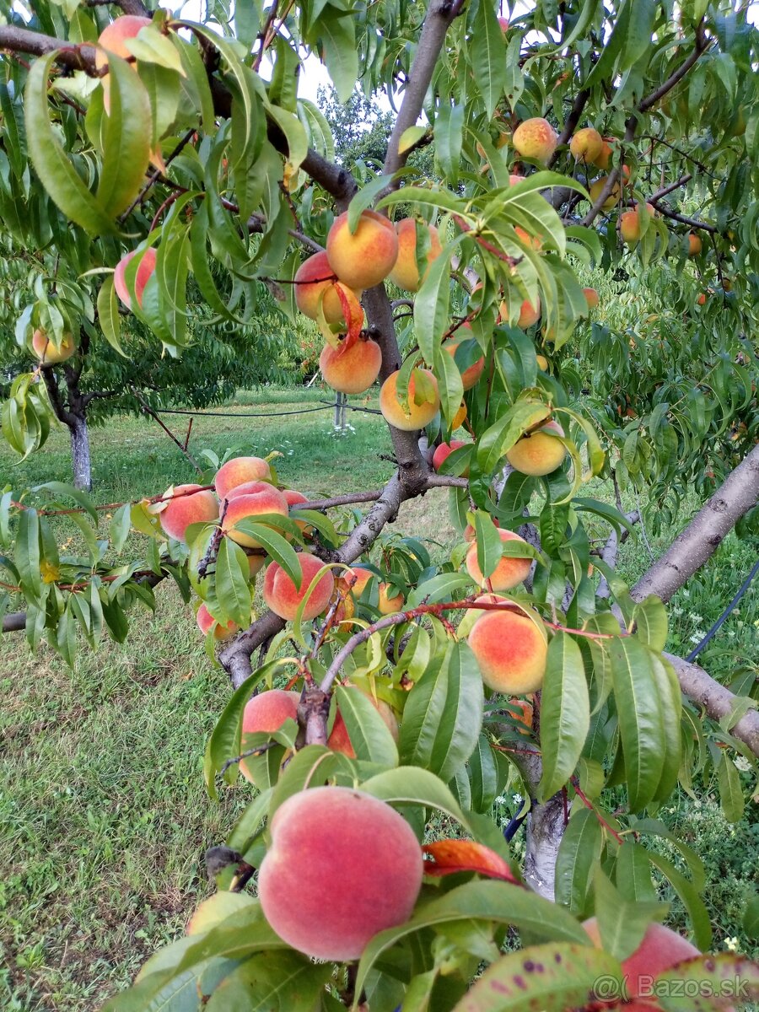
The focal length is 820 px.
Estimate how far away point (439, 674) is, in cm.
59.0
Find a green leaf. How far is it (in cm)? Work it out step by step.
Location: (56, 157)
Endpoints: (32, 64), (91, 234)
Apparent size = √((91 − 32)² + (234 − 64)²) = 180 px
True size ≈ 11.0 cm
Depth = focal length × true size ÷ apparent size = 820 × 11.0 ÷ 180 = 50.1 cm
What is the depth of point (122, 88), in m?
0.486
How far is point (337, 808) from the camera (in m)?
0.427
